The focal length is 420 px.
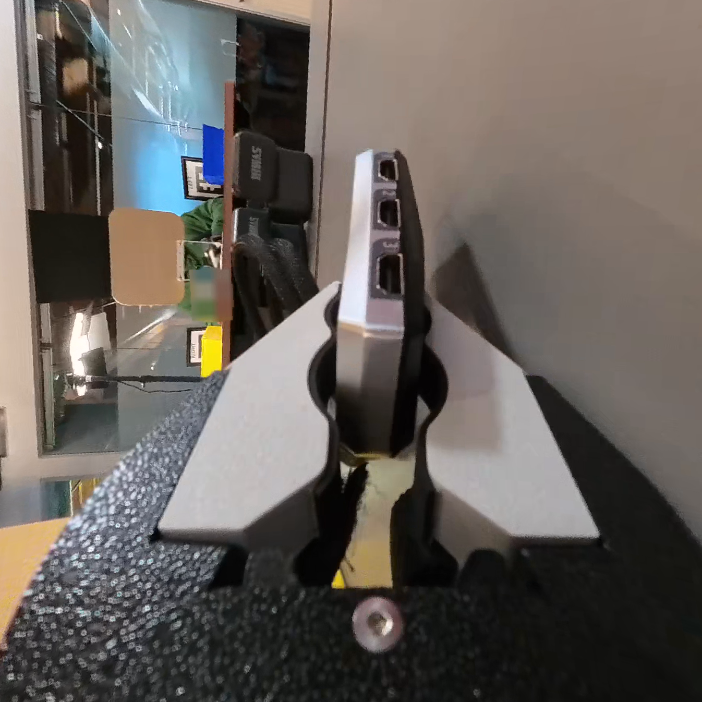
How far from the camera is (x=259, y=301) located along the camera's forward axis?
0.20m

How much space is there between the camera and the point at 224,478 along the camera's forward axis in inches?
2.90

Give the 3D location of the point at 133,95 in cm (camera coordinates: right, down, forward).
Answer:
(-170.9, -204.7, 333.6)

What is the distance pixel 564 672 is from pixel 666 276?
61 millimetres

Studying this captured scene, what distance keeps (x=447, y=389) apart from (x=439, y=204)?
0.09m

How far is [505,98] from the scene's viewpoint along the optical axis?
0.373 ft

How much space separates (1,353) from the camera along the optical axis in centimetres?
347.8

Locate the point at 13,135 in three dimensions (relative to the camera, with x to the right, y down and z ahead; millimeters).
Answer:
(-2475, -1614, 3180)

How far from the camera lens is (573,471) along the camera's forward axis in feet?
0.24

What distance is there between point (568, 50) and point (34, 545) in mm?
606

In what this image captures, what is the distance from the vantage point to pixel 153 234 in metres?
1.54

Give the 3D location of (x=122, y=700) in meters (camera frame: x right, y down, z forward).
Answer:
(-0.023, 0.036, 0.047)

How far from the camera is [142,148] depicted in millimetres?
3432

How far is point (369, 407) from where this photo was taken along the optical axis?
8.8 centimetres

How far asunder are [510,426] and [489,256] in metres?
0.06

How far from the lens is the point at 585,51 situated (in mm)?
85
